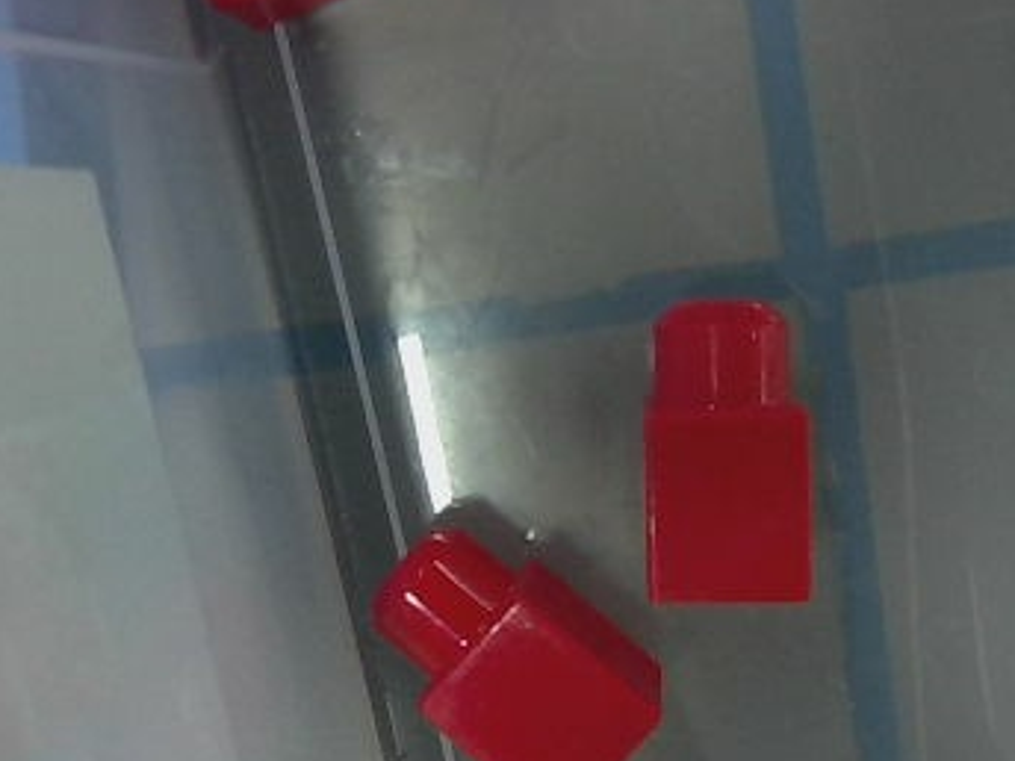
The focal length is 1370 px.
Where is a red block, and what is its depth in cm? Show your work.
Pixel: (541, 688)
Opposite edges: (401, 567), (621, 760)
Span in the image = √((621 - 401)² + (760 - 567)²) = 293 px
Physical span ≈ 5.6 cm
Distance = focal length × physical span / span in the image = 1370 × 5.6 / 293 = 26.2 cm
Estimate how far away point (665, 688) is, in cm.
29.8
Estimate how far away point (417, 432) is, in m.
0.289
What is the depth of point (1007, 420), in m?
0.290
